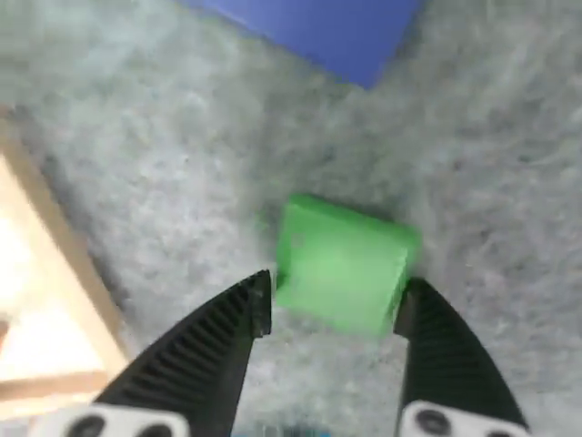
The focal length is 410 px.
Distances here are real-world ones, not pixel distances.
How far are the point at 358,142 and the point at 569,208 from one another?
0.199ft

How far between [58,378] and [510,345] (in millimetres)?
163

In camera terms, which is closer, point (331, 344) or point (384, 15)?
point (384, 15)

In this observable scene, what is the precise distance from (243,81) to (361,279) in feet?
0.203

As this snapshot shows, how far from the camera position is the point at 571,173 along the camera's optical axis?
10.7 cm

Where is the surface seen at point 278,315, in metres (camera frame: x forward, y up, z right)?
(0.139, -0.034, -0.002)

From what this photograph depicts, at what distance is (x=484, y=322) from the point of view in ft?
0.443

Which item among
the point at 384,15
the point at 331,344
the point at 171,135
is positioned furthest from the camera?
the point at 331,344

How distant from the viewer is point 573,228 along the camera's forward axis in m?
0.115

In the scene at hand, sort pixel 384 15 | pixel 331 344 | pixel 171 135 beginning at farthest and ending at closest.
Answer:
pixel 331 344, pixel 171 135, pixel 384 15

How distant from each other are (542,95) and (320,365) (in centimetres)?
10.9

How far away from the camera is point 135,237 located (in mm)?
125

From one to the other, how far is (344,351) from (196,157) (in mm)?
85

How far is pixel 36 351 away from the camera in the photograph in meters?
0.151

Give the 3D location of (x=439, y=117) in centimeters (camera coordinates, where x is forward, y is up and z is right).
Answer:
(10.2, 2.3, 3.8)

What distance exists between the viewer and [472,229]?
117mm

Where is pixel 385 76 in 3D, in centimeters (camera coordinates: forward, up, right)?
(9.7, 3.2, 2.3)

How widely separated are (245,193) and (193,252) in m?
0.027

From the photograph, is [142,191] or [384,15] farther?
[142,191]

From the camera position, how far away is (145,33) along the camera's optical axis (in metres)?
0.095

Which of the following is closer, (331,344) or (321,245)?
(321,245)

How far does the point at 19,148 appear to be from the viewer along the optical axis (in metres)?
0.109

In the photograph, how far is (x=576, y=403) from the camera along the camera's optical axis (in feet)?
0.503
